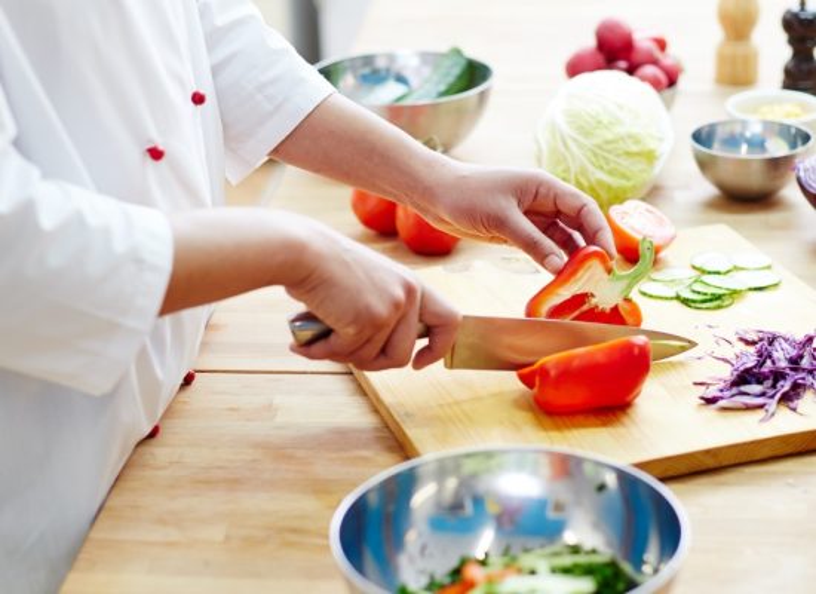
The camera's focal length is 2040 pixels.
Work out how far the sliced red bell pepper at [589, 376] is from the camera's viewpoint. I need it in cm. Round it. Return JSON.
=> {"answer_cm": 160}
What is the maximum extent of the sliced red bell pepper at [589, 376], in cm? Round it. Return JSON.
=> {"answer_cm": 10}
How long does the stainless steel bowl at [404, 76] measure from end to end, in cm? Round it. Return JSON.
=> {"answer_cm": 18}
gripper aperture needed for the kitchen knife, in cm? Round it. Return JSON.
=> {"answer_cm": 4}
